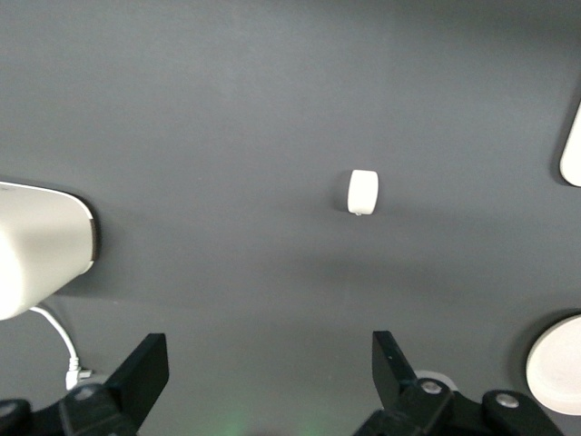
what is distance of the spot at pixel x=52, y=148 to the camera
514 mm

checking depth order, the spot at pixel x=523, y=368 or the spot at pixel x=144, y=97 nearer the camera?
the spot at pixel x=144, y=97

Straight-line distance, the spot at pixel x=80, y=148 to the spot at pixel x=52, y=148?
42 mm

Taking the spot at pixel x=60, y=232 as the closer one, how much farther is the spot at pixel x=446, y=282?
99 mm

